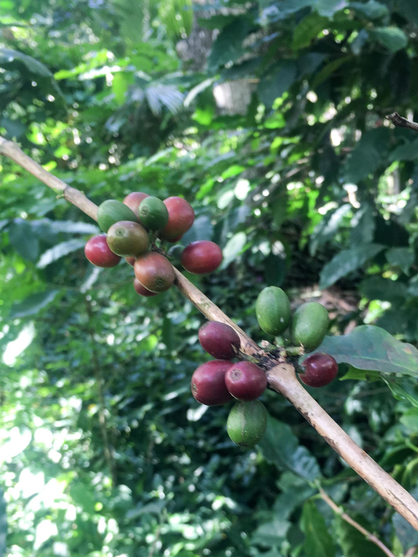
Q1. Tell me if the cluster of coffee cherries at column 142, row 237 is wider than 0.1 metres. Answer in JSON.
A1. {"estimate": false}

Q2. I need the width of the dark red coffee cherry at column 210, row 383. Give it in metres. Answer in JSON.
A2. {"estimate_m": 0.013}

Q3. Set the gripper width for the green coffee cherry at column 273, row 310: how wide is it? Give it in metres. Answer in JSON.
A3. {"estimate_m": 0.011}

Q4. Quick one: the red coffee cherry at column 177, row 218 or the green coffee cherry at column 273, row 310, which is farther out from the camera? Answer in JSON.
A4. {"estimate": "red coffee cherry"}

